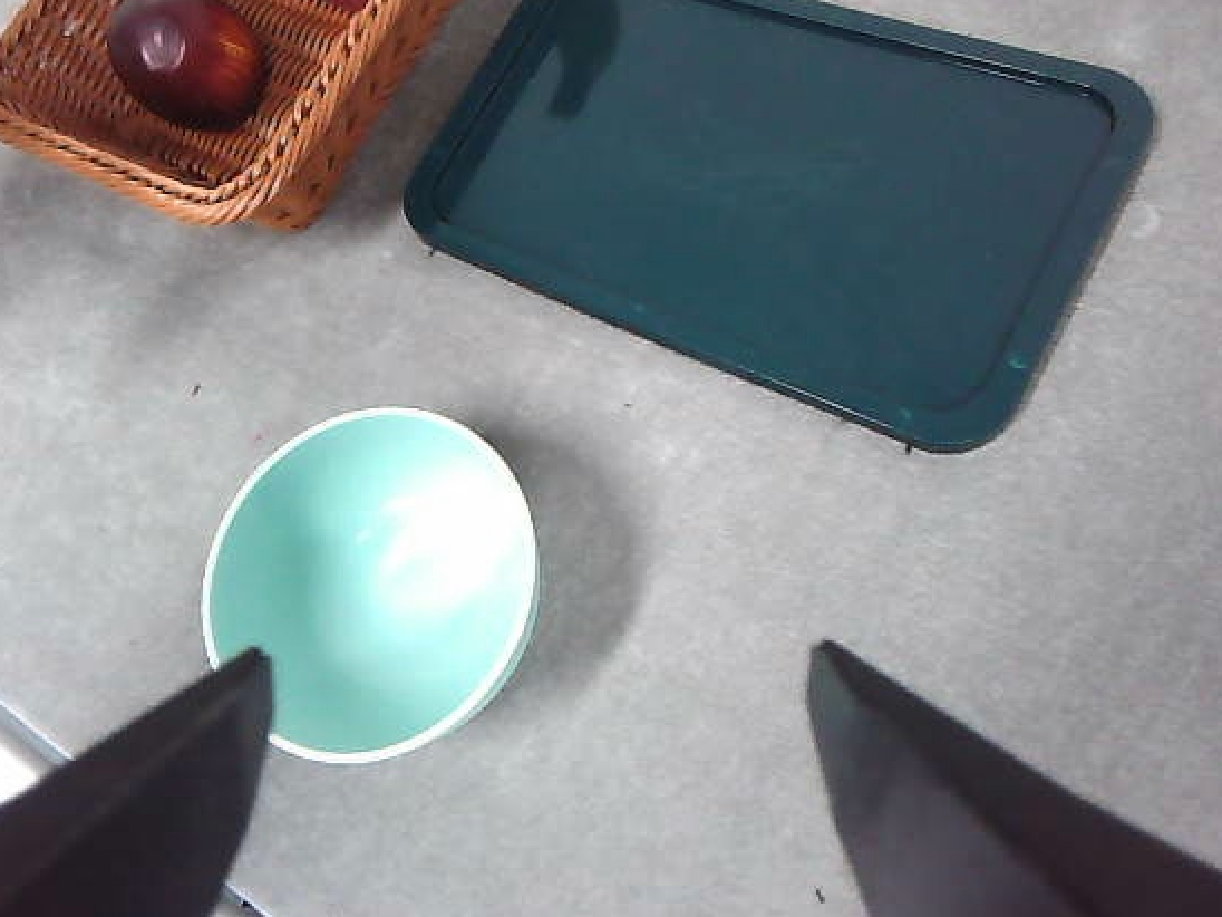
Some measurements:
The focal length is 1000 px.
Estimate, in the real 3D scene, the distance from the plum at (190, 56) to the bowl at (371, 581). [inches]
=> Estimated: 9.9 in.
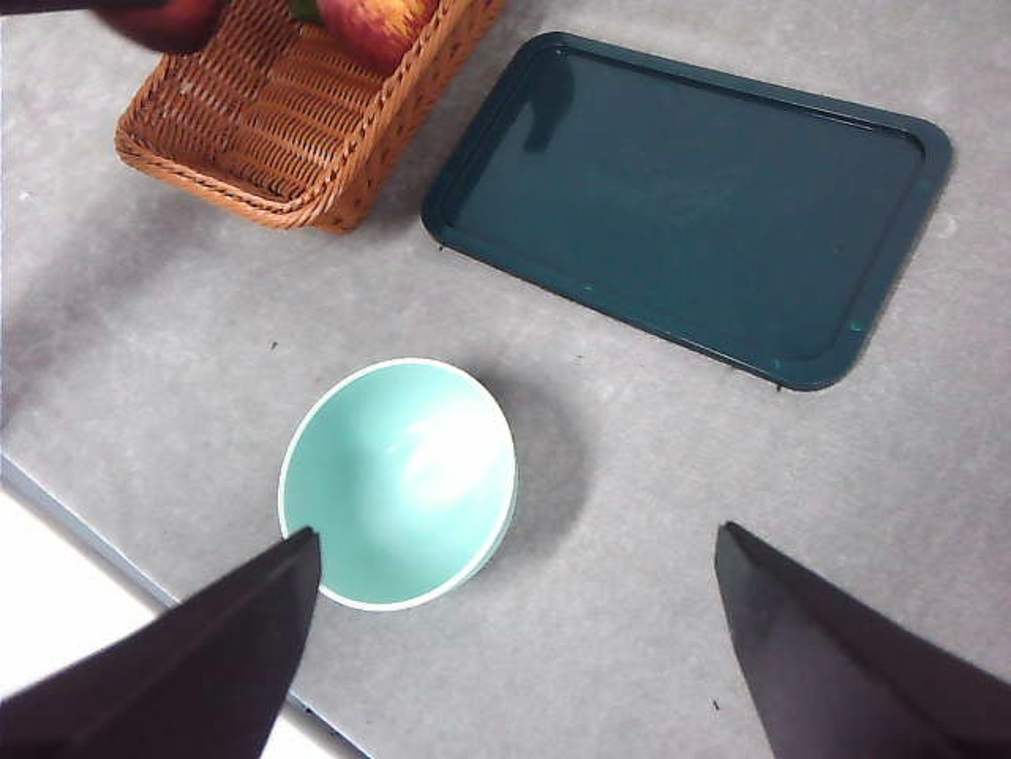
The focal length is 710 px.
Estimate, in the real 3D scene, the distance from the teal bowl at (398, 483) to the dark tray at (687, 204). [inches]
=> Estimated: 8.8 in.
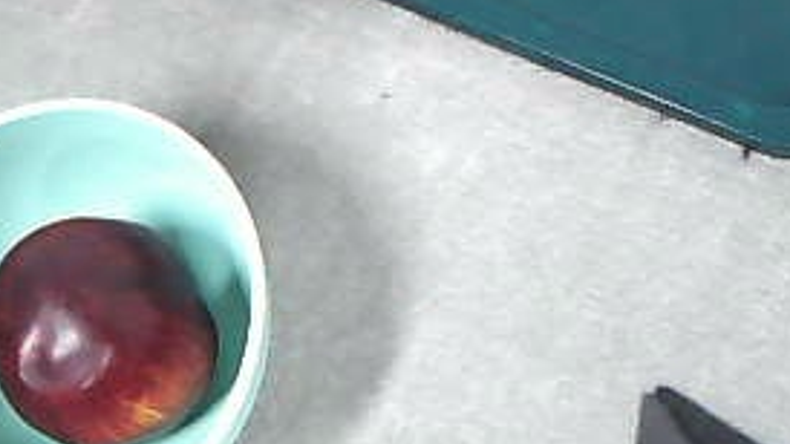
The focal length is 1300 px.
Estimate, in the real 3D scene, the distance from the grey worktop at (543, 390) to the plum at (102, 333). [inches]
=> Estimated: 4.7 in.
